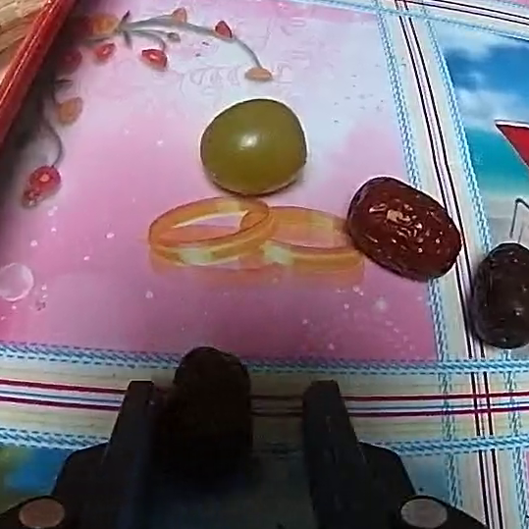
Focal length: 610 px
How must the red date located at (404, 229) translate in the camera frame (left/right, up/down, forward/back) to arrive where the green fruit located at (254, 147) is? (in centimetres) Positive means right and up and forward.

(-3.6, +2.0, +0.4)

Toward the red date located at (404, 229): must the dark date located at (208, 400) shift left or right in the frame?

right

For the red tray located at (26, 62) to end up horizontally centred in the image, which way sideways does it need to move?

right

Considering only width, is the green fruit located at (254, 147) too wide to pass between fingers opened to 1 centimeter?

yes

As seen in the frame, should the dark date located at (208, 400) be carried up or down to reach the green fruit located at (254, 147)?

up

Ignoring horizontal offset, is the red tray located at (26, 62) down or up from the dark date located at (208, 400) in the frame?

up

